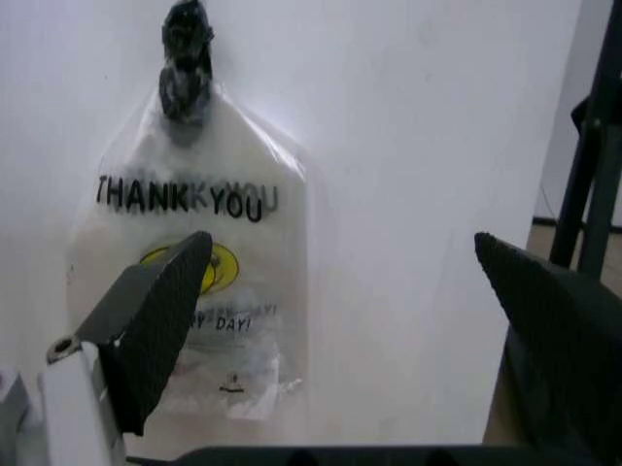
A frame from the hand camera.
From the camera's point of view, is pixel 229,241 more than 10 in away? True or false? true
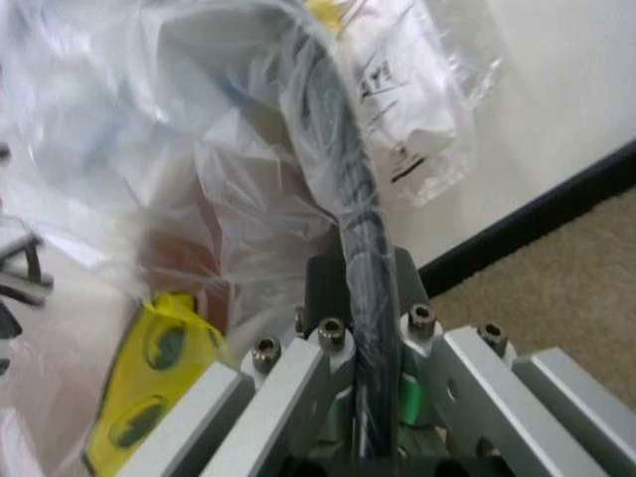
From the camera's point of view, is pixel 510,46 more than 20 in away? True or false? false
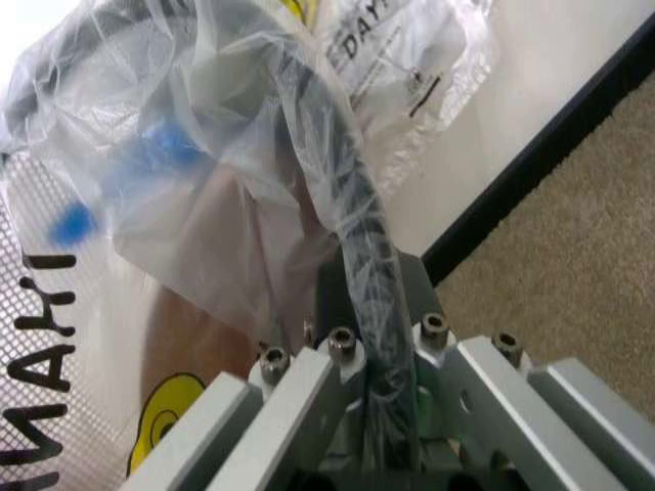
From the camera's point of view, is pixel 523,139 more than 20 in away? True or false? false
